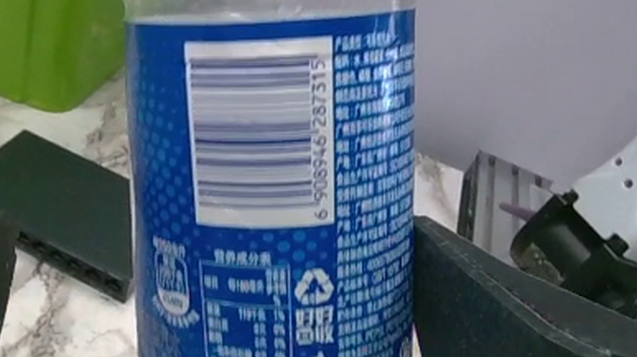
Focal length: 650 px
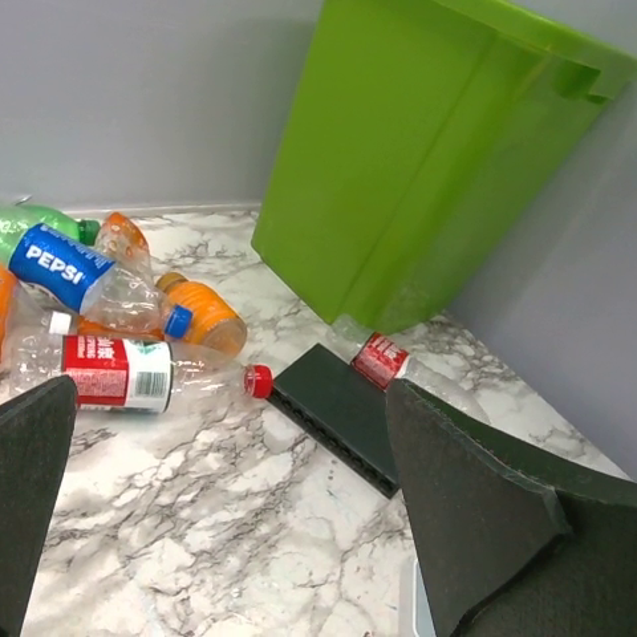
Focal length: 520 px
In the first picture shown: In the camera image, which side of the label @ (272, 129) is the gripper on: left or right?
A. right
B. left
B. left
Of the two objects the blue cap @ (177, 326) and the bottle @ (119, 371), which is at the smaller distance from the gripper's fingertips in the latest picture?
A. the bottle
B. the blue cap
A. the bottle
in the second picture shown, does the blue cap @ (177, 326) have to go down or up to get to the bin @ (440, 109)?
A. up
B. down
A. up
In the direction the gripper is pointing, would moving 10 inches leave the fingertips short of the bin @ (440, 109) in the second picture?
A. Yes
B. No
A. Yes
